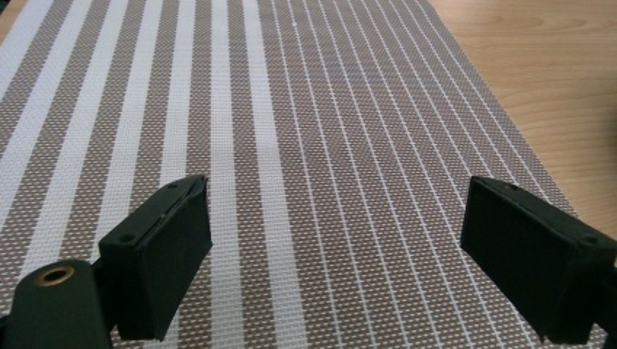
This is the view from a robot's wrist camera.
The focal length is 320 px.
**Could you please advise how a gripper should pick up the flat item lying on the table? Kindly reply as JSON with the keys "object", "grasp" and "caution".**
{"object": "striped woven placemat", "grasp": "pinch a free edge or corner between the fingertips and lift slowly", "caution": "it is thin and may bend, so avoid pressing the fingers hard into the table"}

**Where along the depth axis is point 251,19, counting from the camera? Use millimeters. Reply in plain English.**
It's roughly 226 mm from the lens.

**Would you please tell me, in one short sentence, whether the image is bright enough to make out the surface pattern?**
Yes, the lighting is bright enough to see the pattern clearly.

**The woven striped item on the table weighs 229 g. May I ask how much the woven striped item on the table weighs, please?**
229 g

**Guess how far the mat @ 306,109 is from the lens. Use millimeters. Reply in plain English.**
It's roughly 183 mm from the lens.

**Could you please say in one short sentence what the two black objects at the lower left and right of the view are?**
They appear to be the fingers of the gripper.

